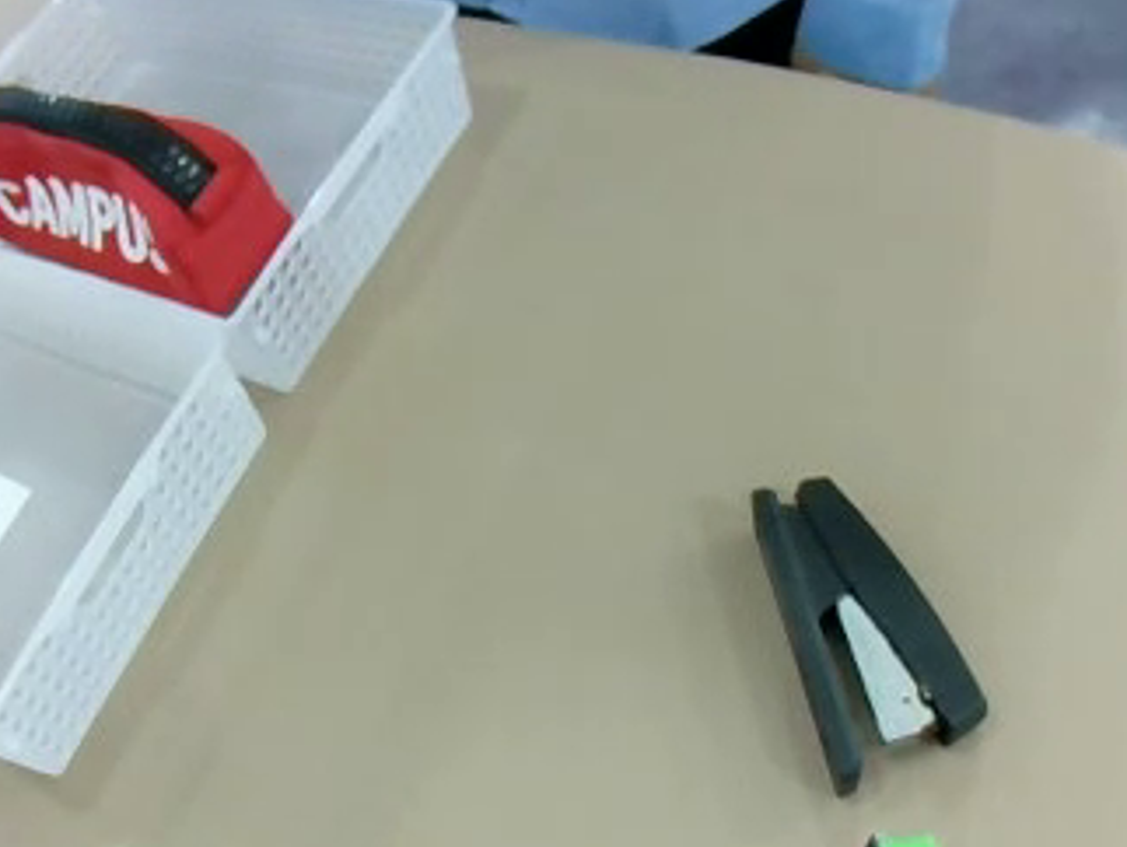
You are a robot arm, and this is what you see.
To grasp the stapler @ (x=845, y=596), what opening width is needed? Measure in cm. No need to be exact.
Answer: 5 centimetres
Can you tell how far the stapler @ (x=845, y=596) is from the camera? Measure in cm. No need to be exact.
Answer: 47 centimetres
